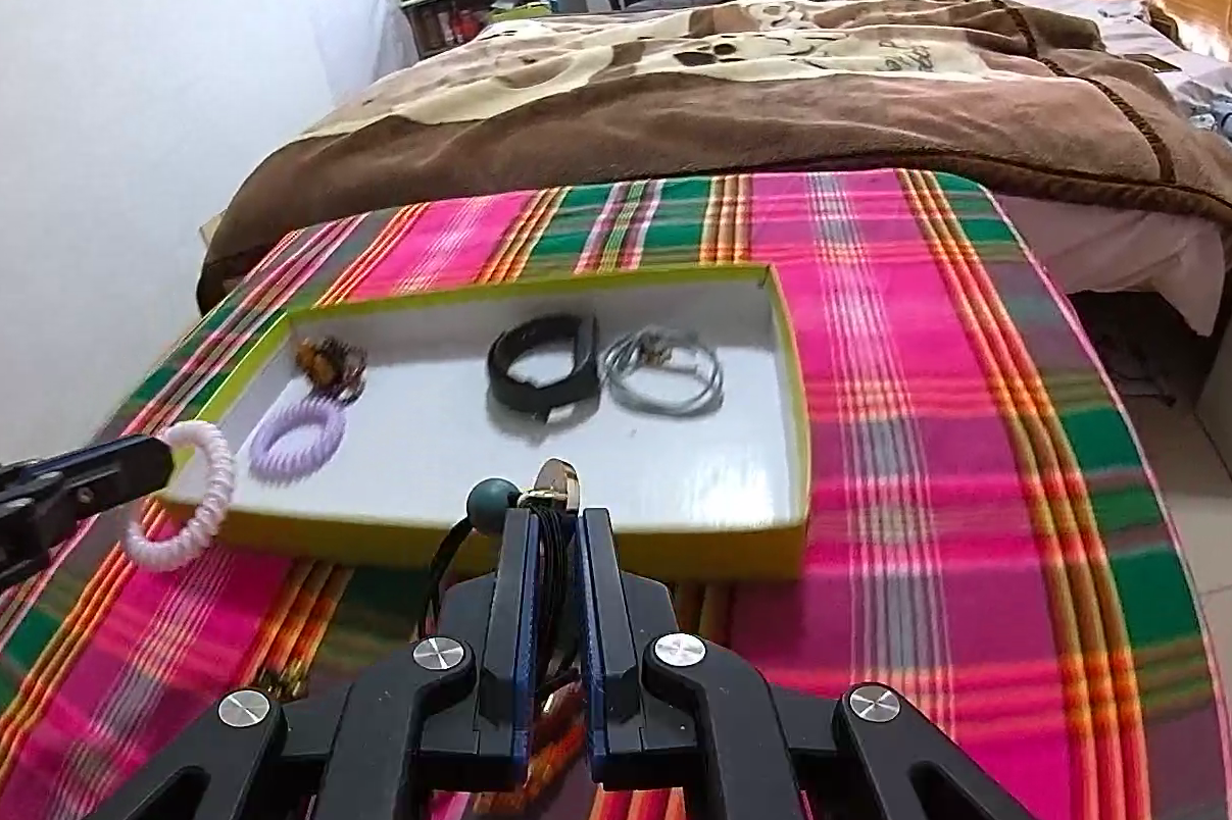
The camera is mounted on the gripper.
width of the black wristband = 5.1 centimeters
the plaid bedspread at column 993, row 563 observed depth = 16.8 centimeters
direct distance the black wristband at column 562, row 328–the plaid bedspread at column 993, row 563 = 22.5 centimeters
